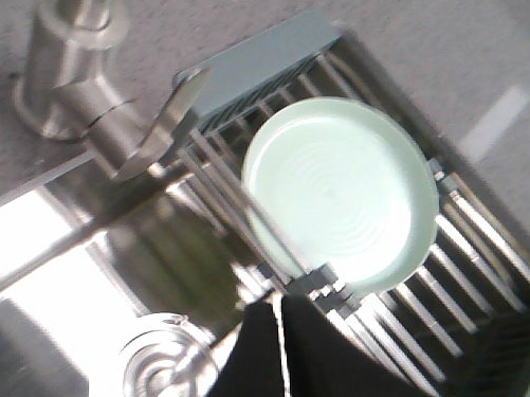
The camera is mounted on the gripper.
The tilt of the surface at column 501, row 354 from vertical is 16 deg.
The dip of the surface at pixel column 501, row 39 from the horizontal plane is 0 deg.
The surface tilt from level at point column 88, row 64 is 87 deg.
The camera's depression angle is 54 deg.
